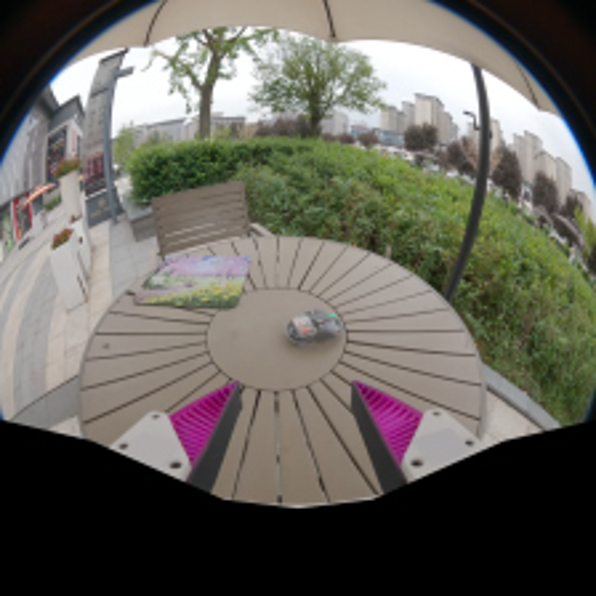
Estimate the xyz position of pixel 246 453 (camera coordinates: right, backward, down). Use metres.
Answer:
(-0.066, -0.240, 0.198)

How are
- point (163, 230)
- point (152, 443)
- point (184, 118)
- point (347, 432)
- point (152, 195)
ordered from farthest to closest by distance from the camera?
point (184, 118)
point (152, 195)
point (163, 230)
point (347, 432)
point (152, 443)

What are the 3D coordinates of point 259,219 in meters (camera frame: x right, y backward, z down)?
(-0.465, -2.651, -0.927)

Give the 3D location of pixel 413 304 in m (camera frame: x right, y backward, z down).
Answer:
(0.266, -0.492, 0.017)

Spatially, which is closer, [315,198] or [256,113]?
[315,198]

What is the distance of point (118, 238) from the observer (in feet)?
8.80

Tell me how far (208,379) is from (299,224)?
2362 millimetres

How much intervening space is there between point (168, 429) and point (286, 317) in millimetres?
366

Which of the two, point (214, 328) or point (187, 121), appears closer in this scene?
point (214, 328)

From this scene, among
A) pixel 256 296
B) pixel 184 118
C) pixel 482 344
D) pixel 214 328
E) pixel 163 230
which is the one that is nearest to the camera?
pixel 214 328

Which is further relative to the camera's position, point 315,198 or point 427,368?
point 315,198

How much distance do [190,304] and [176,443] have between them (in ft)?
1.38

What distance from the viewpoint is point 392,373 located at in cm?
34.5

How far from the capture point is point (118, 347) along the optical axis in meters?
0.34

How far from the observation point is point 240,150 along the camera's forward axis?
3232 millimetres

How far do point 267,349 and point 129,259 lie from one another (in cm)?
270.4

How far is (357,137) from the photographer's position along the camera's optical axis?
5.34m

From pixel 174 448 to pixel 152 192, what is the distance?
364.0 cm

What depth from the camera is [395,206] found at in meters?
1.81

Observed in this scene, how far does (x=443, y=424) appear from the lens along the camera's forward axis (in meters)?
0.08

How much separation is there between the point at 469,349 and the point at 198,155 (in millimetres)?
3764

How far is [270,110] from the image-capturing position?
463.0cm

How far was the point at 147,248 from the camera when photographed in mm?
2372
